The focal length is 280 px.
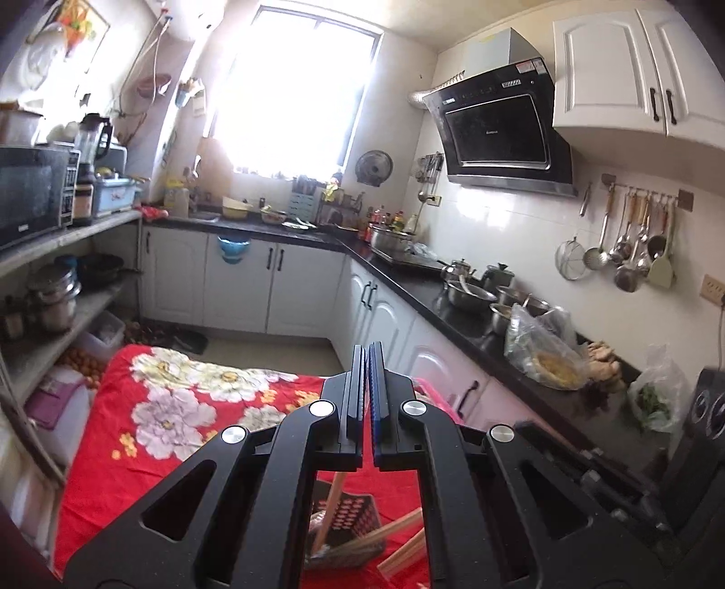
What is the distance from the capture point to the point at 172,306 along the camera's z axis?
55.09 inches

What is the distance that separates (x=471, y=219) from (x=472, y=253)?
8.06 inches

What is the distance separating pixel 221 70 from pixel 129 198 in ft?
4.117

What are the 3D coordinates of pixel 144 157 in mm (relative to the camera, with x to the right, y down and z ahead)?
(-1371, -828, 1217)

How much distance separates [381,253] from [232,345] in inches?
40.94

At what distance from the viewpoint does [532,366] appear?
0.509m

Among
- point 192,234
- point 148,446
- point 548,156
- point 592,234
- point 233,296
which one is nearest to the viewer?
point 148,446

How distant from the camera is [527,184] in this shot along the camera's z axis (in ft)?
3.406

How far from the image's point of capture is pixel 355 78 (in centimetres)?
184.5

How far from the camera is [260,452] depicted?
2.45 inches

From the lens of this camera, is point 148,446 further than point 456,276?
No

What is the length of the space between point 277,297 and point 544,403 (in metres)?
1.470

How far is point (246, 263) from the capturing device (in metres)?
1.470

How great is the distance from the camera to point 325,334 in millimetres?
1810

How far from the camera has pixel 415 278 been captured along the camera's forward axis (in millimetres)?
1192

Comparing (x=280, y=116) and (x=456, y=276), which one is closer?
(x=456, y=276)

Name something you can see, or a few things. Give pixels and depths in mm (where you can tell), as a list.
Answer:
- red floral cloth (181, 399): 414 mm
- dark lattice basket (349, 521): 272 mm
- black L-shaped counter (452, 313): 850 mm
- wall rail (685, 200)
- wooden-handled utensil (329, 508)

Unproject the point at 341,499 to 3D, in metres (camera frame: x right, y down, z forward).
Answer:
(-0.023, 0.238, 0.250)
